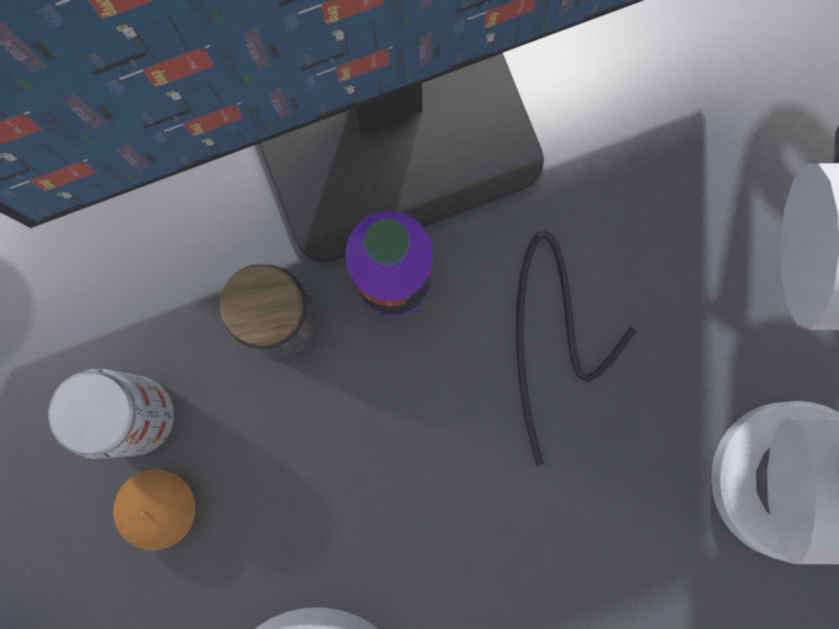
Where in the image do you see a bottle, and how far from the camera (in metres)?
(390, 262), 0.722 metres

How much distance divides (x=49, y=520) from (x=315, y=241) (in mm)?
314

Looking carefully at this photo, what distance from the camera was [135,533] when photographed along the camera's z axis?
832 mm

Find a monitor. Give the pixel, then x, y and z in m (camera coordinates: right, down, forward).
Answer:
(265, 79), at (-0.096, -0.146, 0.678)

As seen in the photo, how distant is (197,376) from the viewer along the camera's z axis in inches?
35.36

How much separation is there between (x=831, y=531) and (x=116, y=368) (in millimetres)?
560

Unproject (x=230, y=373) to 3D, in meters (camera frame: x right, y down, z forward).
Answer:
(-0.156, 0.049, 0.898)

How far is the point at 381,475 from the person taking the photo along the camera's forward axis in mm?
889

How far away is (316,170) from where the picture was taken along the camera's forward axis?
2.973 feet

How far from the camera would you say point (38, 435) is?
35.16 inches

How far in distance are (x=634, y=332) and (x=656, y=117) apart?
0.185 metres

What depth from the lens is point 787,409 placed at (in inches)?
33.86

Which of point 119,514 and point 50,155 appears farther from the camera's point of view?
point 119,514

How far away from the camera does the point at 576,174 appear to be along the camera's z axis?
91.6cm

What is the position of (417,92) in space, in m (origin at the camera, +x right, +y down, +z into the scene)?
(-0.002, -0.174, 0.855)

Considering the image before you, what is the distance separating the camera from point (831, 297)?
1.950 ft

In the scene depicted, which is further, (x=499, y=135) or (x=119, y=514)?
(x=499, y=135)

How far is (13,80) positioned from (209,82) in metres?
0.128
